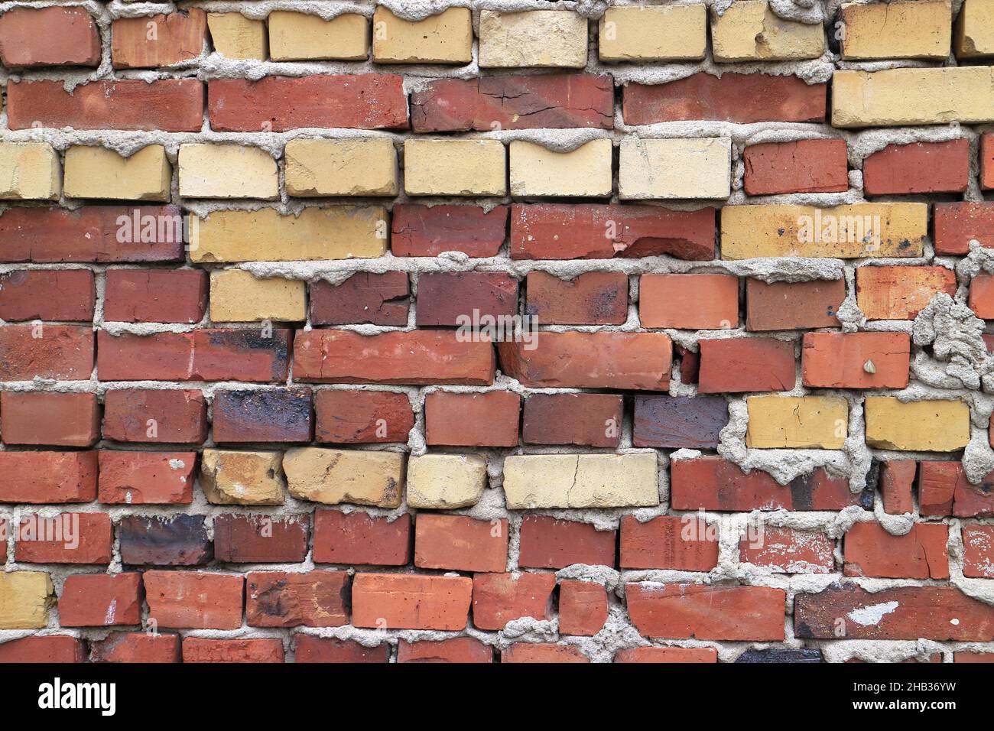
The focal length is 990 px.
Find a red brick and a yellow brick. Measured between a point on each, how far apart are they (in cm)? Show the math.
Red brick: pixel (391, 358), depth ~ 123.2 cm
Yellow brick: pixel (824, 231), depth ~ 120.7 cm
Offset in the image plane ~ 55.2 cm
Depth offset = 123.2 - 120.7 = 2.5 cm
Total distance = sqrt(offset in the image plane**2 + depth offset**2) = sqrt(55.2**2 + 2.5**2) = 55.3 cm
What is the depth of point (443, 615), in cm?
123.6
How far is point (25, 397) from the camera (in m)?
1.244
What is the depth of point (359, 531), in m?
1.243
